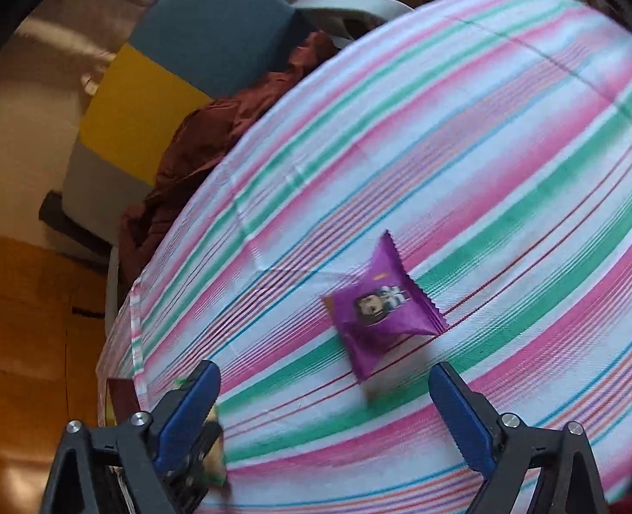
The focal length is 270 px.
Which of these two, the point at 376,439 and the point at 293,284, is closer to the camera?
the point at 376,439

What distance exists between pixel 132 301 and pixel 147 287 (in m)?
0.102

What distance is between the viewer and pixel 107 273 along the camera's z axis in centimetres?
125.3

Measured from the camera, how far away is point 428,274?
0.441 ft

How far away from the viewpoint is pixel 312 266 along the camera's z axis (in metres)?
0.184

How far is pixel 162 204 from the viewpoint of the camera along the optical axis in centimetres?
45.2

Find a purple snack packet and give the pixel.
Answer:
(378, 309)

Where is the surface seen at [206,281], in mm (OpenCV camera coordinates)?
(-116, 24, 265)

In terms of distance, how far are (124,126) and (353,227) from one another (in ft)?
2.871

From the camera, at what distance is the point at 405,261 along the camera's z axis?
0.474 feet

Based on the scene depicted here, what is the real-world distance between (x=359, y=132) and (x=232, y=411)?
254 mm

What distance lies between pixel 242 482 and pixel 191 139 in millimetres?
489

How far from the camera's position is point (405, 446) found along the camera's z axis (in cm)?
10.9

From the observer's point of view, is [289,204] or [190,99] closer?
[289,204]

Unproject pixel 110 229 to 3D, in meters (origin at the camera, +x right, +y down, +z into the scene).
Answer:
(-0.854, -0.144, 0.863)

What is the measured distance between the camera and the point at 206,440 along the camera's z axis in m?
0.178

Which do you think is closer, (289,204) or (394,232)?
(394,232)

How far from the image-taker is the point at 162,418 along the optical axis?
6.1cm

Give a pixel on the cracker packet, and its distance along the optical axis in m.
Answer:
(215, 455), 0.181 m
